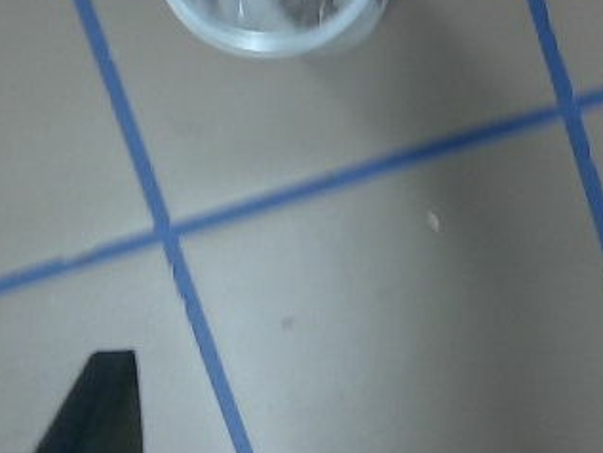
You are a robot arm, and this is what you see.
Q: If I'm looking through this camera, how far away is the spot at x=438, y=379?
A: The camera is 51.9 centimetres from the spot at x=438, y=379.
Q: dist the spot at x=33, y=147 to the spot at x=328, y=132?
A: Just about 16.9 centimetres.
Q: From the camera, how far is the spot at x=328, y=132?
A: Somewhere near 49.6 centimetres.
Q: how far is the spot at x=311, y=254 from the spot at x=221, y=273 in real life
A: That's roughly 5.3 centimetres.
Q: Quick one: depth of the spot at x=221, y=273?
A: Roughly 51.8 centimetres from the viewpoint.
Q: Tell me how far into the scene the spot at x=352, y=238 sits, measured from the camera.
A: It's roughly 50.7 centimetres from the lens.
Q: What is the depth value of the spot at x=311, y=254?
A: 51.1 centimetres or so.
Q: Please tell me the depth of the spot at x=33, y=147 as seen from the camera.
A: Approximately 51.3 centimetres.
